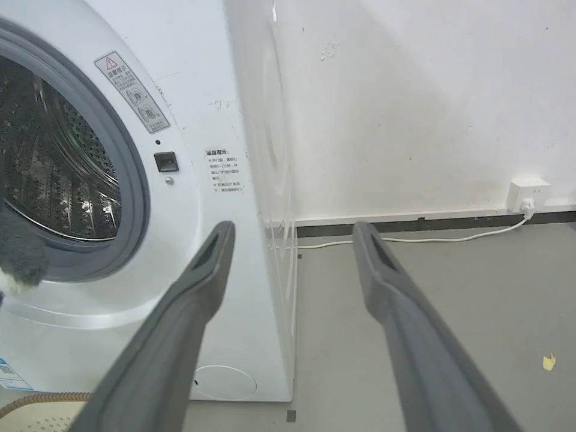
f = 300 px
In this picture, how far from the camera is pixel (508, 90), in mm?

It's roughly 739 millimetres from the lens.

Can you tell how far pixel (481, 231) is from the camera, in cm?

Somewhere near 90.6 centimetres.

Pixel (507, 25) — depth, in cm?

I'd estimate 66.6 centimetres.

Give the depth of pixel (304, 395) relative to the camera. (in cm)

Around 56.7 centimetres.

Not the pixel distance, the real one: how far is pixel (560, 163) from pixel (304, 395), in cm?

Somewhere around 94.6 centimetres.

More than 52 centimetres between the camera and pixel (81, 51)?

no

